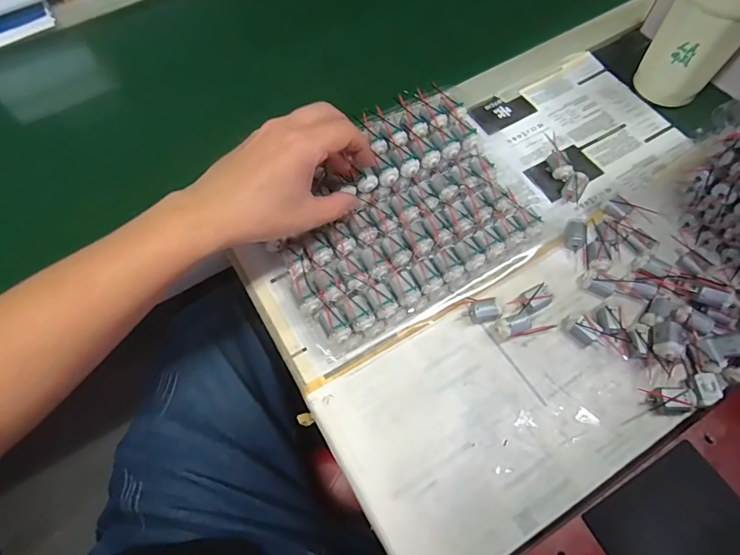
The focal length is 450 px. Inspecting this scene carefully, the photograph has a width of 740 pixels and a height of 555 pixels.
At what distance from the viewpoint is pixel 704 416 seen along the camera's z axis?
335 millimetres

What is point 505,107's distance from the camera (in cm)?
51.0

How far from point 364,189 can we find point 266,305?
137 mm

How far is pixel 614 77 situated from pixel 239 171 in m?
0.465

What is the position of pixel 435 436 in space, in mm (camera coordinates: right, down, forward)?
(51, 124, 350)

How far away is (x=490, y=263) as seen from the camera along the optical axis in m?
0.406

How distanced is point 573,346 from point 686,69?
1.068 ft

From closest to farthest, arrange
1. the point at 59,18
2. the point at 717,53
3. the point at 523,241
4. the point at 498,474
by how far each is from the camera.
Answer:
the point at 498,474 < the point at 523,241 < the point at 717,53 < the point at 59,18

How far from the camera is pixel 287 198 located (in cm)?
31.3

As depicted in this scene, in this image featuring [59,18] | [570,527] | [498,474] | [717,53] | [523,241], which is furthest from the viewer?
[59,18]

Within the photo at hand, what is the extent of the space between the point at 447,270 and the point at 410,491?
0.175 meters

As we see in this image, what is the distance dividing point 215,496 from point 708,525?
40.4 cm

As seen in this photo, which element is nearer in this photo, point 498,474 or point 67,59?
point 498,474

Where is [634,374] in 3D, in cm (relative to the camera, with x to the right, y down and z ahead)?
(21.8, 8.0, 36.9)

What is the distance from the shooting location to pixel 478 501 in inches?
12.98

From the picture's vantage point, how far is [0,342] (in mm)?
271

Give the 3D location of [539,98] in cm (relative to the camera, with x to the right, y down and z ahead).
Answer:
(19.6, -20.7, 51.6)

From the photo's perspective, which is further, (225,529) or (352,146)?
(225,529)

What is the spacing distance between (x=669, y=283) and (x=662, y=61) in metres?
0.247

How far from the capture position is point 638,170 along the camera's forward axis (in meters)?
0.467

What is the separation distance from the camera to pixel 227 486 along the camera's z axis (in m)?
0.446

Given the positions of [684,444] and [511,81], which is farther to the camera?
[511,81]

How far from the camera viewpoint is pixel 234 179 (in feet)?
1.020
